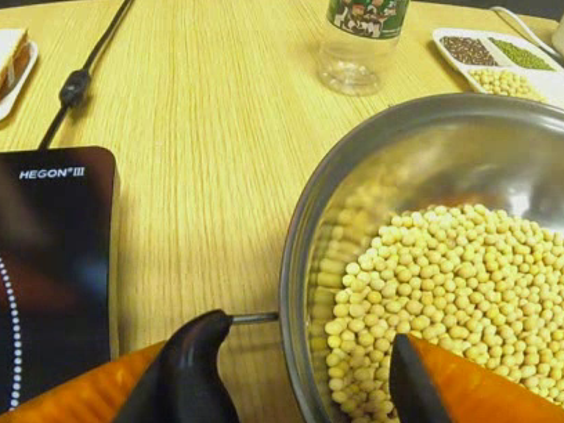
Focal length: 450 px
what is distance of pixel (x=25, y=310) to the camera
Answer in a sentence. The depth of pixel (x=25, y=310) is 5.3 in.
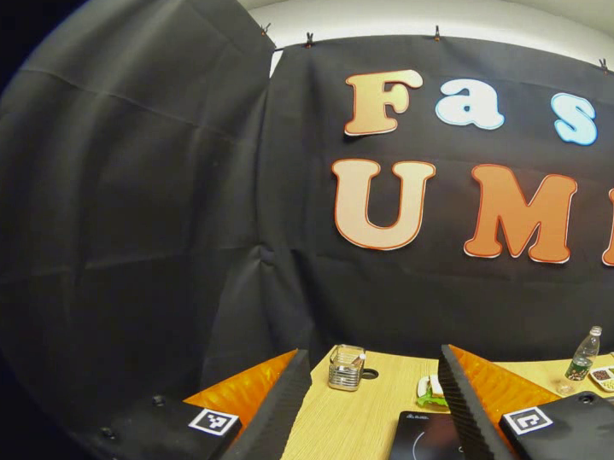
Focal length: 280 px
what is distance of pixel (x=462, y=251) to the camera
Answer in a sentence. The depth of pixel (x=462, y=251) is 26.1 in.
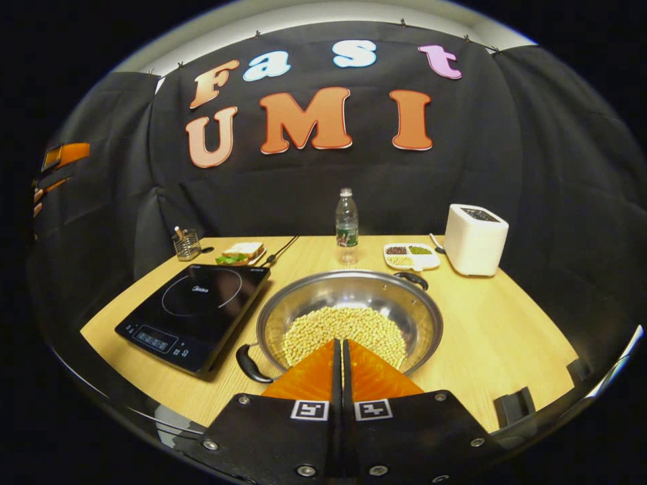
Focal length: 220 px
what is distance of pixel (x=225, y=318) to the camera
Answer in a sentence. The depth of pixel (x=225, y=318) is 11.3 in.
